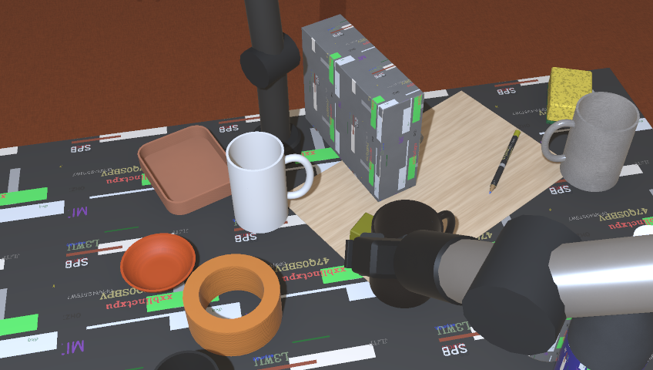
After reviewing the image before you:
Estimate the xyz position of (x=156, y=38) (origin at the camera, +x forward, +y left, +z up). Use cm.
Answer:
(238.4, 50.4, 43.3)

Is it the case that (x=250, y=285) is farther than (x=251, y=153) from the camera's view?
No

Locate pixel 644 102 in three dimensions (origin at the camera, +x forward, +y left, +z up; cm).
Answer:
(215.2, -85.1, 22.0)

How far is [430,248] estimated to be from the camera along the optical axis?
22.61 inches

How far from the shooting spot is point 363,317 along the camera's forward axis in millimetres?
964

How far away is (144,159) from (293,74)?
3.764ft

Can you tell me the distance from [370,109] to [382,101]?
0.077 feet

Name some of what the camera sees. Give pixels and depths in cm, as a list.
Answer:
- box [362,106]: 102.3 cm

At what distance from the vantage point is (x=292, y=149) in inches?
44.38

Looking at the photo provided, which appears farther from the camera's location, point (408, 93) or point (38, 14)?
point (38, 14)

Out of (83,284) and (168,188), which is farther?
(168,188)

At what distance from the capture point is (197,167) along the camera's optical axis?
1.143 metres

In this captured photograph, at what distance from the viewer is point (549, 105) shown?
1187 millimetres

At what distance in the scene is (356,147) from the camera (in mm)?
1089

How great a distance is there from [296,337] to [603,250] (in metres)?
0.536

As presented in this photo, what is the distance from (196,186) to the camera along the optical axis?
3.662 ft

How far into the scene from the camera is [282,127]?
3.639 ft

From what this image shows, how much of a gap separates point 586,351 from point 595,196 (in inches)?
16.20
